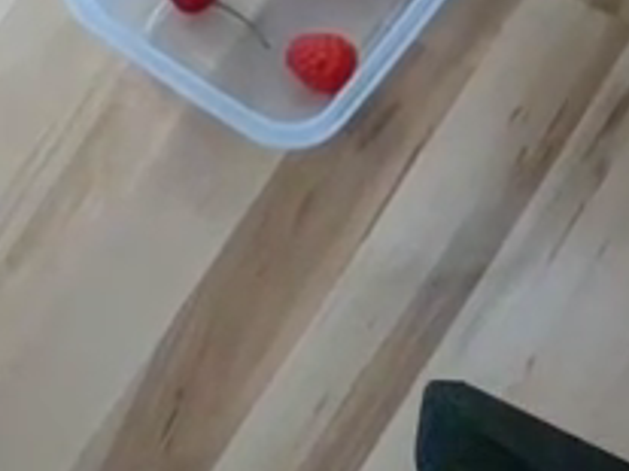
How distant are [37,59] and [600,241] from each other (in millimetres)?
235

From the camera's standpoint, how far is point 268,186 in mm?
395

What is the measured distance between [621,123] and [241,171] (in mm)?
148

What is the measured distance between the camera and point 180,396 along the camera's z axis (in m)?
0.371

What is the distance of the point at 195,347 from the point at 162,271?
0.108 ft

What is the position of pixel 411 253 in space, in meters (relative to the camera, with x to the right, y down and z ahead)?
(0.035, 0.007, 0.391)

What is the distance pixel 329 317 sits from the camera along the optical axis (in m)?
0.382

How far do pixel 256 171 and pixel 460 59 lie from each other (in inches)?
3.70

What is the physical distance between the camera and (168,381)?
14.65 inches

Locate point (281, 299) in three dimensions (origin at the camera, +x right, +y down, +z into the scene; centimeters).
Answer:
(-1.4, 2.5, 38.3)

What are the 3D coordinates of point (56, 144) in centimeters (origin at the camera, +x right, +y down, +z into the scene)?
(-10.7, -3.8, 39.5)

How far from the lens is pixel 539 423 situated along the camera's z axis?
0.100 m

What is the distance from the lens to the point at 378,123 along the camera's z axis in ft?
1.328

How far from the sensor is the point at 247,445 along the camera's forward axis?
36.8 centimetres

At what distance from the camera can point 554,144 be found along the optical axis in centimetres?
40.6

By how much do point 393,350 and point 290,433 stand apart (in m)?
0.050

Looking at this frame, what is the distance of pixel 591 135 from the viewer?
1.337 ft
